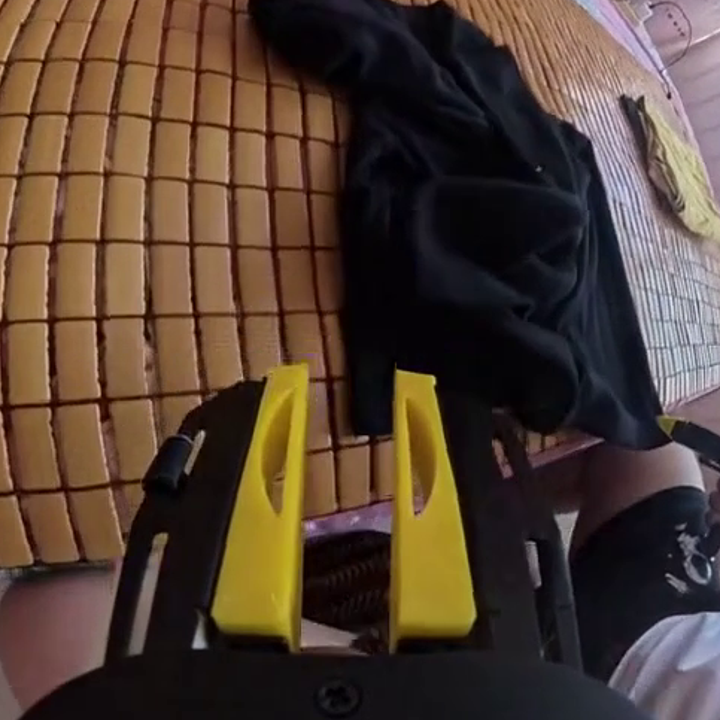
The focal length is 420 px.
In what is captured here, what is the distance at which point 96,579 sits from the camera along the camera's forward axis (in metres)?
0.192

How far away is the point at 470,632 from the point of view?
0.059 metres

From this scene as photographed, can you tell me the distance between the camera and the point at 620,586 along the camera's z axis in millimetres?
397

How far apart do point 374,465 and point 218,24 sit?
13.68 inches

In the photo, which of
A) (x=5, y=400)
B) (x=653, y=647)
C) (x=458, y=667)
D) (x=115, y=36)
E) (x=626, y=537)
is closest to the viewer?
(x=458, y=667)

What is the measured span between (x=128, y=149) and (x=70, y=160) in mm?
36

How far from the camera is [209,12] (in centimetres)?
24.6

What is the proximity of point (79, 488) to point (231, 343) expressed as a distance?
116 millimetres

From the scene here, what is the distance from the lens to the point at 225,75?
0.246 metres

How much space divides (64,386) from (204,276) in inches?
3.90

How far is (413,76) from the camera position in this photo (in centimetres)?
28.3

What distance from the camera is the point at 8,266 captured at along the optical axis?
0.173m

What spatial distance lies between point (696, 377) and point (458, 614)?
839mm

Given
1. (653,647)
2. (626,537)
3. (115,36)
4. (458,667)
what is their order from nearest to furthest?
1. (458,667)
2. (115,36)
3. (653,647)
4. (626,537)

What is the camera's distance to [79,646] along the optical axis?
0.551 ft

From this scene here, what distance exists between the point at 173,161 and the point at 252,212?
0.060 m

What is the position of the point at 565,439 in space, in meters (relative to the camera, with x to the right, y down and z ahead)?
(0.206, 0.078, 0.385)

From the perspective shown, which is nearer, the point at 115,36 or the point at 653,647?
the point at 115,36

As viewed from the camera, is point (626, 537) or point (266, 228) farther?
point (626, 537)

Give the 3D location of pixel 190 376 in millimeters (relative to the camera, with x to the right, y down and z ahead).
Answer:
(-93, 9, 217)

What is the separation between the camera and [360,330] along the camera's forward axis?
0.274 metres

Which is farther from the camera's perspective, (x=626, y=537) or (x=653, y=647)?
(x=626, y=537)

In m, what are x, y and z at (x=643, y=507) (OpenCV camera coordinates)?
(0.382, 0.195, 0.466)
